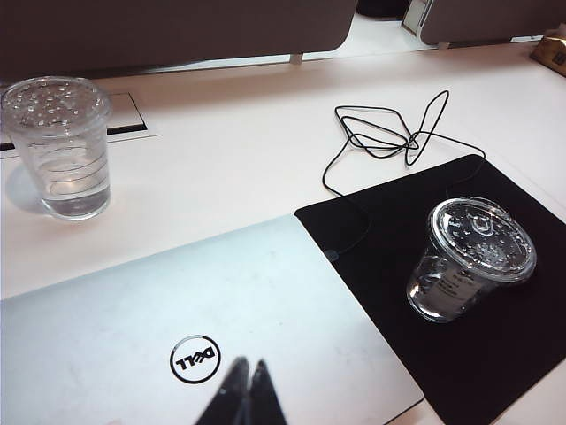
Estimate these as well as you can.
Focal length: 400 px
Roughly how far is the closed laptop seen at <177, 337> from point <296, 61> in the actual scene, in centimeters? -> About 59.9 cm.
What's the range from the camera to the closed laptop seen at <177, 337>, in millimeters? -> Approximately 343 mm.
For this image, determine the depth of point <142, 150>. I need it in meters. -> It's about 0.526 m away.
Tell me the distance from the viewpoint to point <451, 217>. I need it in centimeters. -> I'd estimate 36.9 cm.
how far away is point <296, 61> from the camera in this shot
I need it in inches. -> 30.6 in.
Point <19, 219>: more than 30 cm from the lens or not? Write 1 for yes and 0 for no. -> 1
